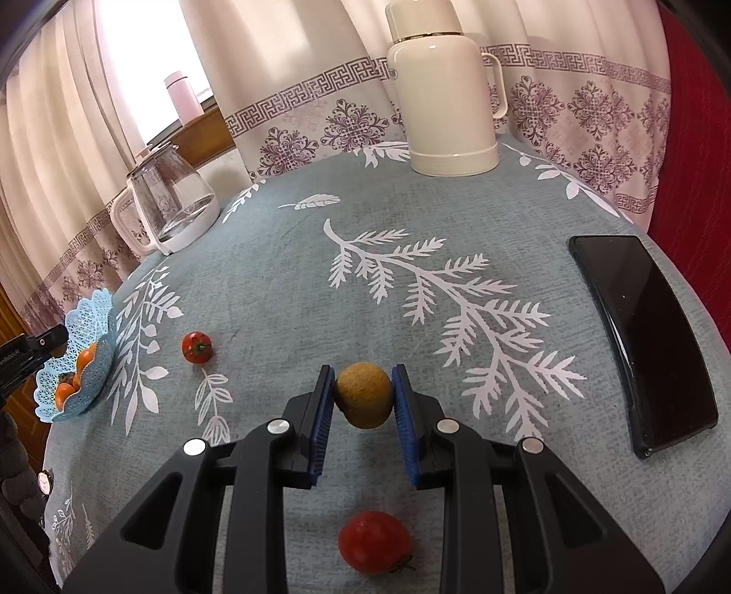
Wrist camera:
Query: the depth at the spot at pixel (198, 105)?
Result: 0.479 m.
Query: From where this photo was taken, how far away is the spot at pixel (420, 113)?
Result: 0.272 m.
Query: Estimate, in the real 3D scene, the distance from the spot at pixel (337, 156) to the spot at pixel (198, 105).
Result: 0.417 m.
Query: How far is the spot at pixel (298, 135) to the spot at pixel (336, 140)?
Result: 0.081 m.
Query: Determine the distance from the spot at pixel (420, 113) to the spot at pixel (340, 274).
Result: 0.222 m.
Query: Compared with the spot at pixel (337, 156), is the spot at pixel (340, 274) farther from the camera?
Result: No.
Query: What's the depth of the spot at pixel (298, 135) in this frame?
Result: 0.512 m.
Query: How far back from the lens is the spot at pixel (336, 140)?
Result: 0.517 m.
